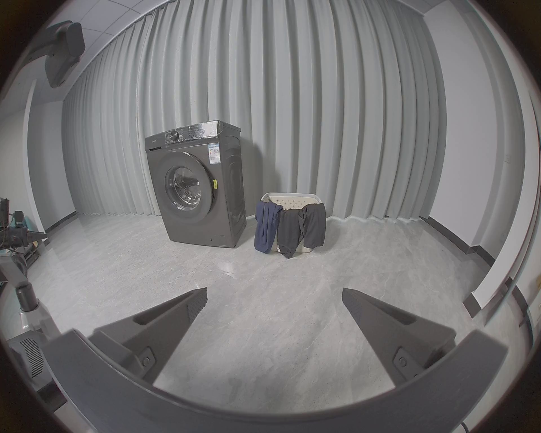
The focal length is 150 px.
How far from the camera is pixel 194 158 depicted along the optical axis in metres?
0.725

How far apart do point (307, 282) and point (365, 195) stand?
3.589 ft

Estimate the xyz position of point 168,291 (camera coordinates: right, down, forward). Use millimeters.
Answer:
(-580, 423, 675)

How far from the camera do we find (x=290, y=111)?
1.032 metres

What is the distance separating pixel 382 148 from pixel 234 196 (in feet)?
4.531

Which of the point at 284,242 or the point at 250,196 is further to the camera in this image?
the point at 250,196

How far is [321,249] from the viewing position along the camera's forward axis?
3.351 ft

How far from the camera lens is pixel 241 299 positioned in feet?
2.199

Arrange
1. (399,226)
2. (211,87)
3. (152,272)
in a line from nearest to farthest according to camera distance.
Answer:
(152,272), (211,87), (399,226)

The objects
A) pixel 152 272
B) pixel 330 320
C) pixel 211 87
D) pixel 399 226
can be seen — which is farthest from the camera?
pixel 399 226

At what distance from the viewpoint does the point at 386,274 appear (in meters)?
0.751

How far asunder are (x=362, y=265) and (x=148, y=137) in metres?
1.661

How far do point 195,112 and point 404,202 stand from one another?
2351 millimetres

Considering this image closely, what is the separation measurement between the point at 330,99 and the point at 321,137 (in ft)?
1.149

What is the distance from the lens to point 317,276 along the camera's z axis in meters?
0.796

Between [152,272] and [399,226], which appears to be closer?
[152,272]

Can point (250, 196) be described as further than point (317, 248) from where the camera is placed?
Yes

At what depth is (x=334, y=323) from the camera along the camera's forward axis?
20.98 inches

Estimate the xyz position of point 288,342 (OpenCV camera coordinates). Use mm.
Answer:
(72, 506, 479)

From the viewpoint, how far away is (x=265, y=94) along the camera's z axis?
0.994 m

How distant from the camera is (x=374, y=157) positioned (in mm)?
1136

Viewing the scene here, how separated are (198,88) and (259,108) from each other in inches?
23.99

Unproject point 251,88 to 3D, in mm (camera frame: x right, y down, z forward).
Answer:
(-166, -1114, 1022)
